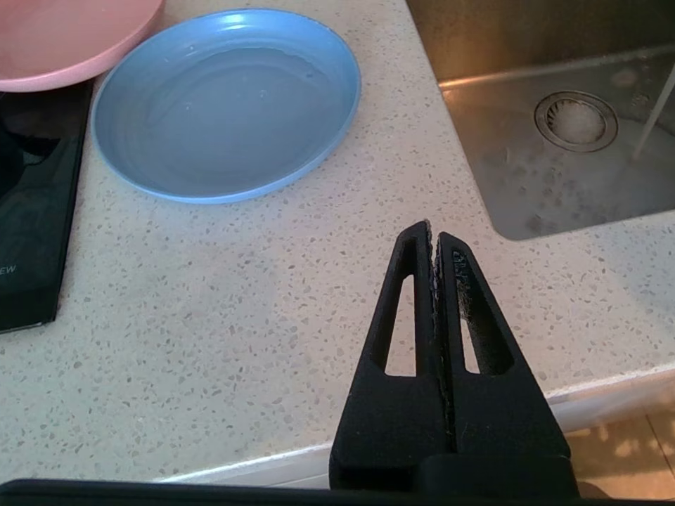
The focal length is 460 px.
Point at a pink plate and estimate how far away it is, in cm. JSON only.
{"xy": [13, 44], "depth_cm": 40.4}
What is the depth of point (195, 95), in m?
0.38
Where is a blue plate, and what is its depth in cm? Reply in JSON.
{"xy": [225, 107], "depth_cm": 37.7}
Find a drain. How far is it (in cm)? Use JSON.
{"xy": [575, 118], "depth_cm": 61.6}
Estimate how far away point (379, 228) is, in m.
0.32
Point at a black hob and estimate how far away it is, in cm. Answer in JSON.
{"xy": [6, 150], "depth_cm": 35.8}
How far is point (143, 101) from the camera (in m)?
0.37
